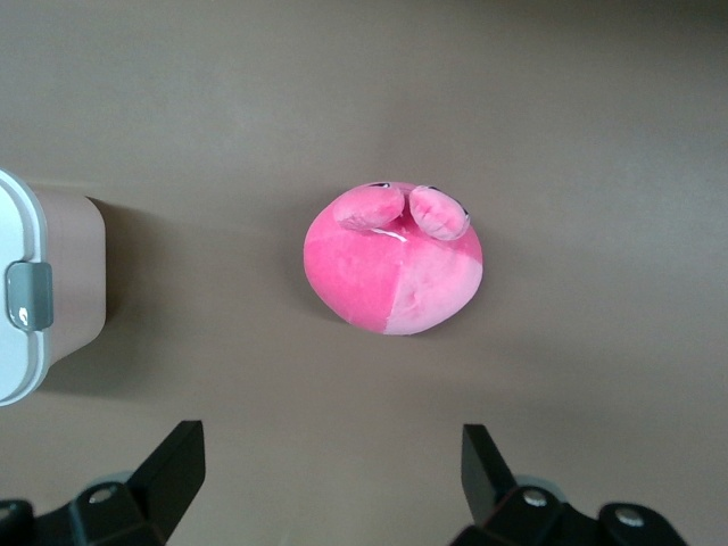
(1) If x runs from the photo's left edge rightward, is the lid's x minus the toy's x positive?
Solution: no
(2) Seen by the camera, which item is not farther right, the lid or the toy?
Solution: the lid
